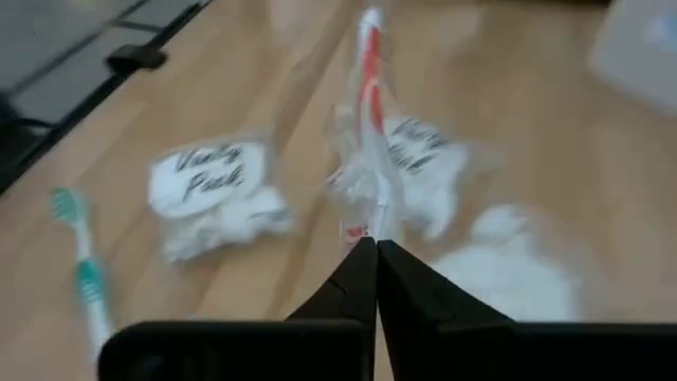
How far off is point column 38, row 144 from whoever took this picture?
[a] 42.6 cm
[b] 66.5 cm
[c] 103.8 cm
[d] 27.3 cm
d
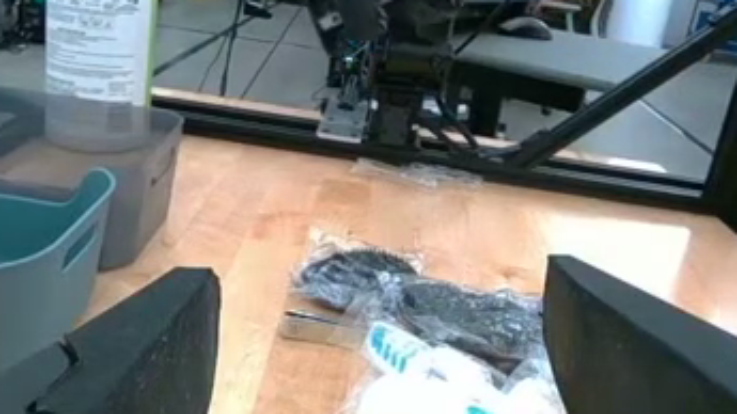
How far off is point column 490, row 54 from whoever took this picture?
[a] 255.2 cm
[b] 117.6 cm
b
